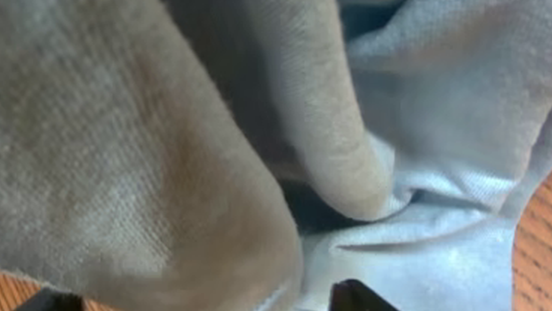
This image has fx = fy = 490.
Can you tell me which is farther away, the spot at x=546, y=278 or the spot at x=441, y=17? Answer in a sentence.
For the spot at x=546, y=278 versus the spot at x=441, y=17, the deeper object is the spot at x=546, y=278.
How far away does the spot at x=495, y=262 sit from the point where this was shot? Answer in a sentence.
In camera coordinates, the spot at x=495, y=262 has a depth of 206 mm.
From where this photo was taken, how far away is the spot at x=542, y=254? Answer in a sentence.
From where the picture was taken, the spot at x=542, y=254 is about 207 mm away.
